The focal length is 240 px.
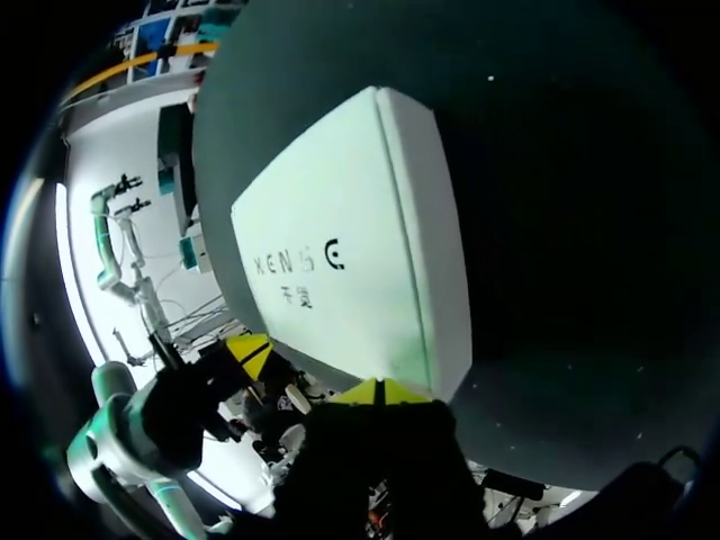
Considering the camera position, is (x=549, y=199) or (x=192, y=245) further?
(x=192, y=245)

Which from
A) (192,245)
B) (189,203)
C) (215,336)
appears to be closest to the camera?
(189,203)

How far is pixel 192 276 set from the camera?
234.6 centimetres

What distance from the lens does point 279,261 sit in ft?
0.51

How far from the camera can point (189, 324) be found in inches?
61.16

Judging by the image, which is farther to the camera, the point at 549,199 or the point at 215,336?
the point at 215,336

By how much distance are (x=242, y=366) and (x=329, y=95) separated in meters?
0.23

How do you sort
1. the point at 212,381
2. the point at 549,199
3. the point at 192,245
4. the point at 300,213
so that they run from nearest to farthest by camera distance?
the point at 549,199 < the point at 300,213 < the point at 212,381 < the point at 192,245

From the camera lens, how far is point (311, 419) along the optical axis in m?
0.07

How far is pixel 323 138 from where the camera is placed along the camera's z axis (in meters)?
0.09

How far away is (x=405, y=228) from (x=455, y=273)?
0.03 m

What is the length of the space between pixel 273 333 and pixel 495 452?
0.786 ft

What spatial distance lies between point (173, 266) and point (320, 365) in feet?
10.11

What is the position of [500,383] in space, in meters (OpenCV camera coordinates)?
(0.075, 0.058, 0.121)

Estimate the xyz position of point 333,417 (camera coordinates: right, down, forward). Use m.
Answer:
(-0.015, 0.045, 0.073)

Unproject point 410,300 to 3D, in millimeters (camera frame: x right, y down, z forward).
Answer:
(13, 5, 91)

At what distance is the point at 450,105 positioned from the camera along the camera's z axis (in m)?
0.08

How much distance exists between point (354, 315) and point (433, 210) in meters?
0.06

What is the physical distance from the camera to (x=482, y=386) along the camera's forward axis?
0.13 metres

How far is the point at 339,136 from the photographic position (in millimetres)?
82

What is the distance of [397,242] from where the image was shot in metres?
0.09

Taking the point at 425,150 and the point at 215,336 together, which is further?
the point at 215,336
